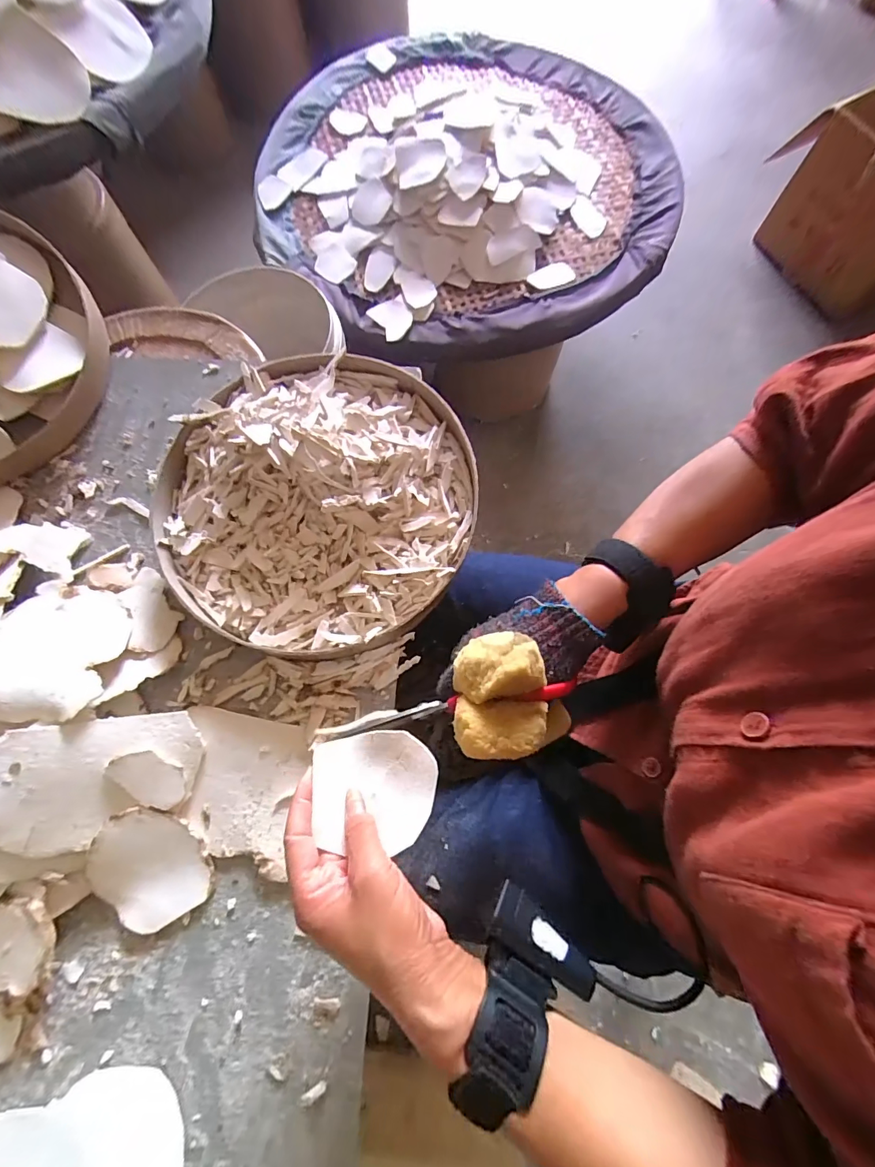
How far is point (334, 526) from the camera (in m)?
0.378
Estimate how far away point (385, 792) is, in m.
0.295
